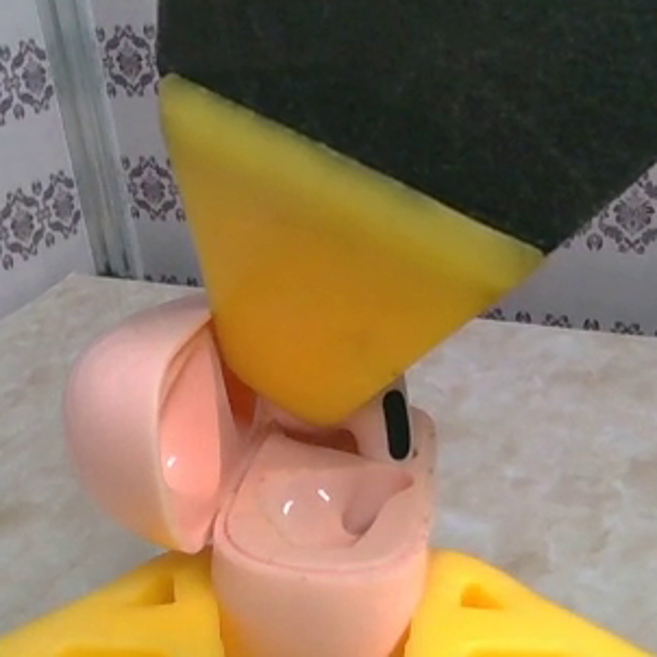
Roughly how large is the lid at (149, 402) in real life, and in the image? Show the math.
Actual size: about 2.1 cm
Edge pixels: (113, 330), (210, 525)
Size in pixels = sqrt((210 - 113)^2 + (525 - 330)^2) = 218 px
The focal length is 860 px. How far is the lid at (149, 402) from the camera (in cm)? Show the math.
Depth = focal length * actual size / size in pixels = 860 * 2.1 / 218 = 8.3 cm
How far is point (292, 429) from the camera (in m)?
0.098
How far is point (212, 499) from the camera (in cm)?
8.4
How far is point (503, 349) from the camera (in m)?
0.656
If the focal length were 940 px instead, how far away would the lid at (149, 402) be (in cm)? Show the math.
Depth = focal length * actual size / size in pixels = 940 * 2.1 / 218 = 9.1 cm
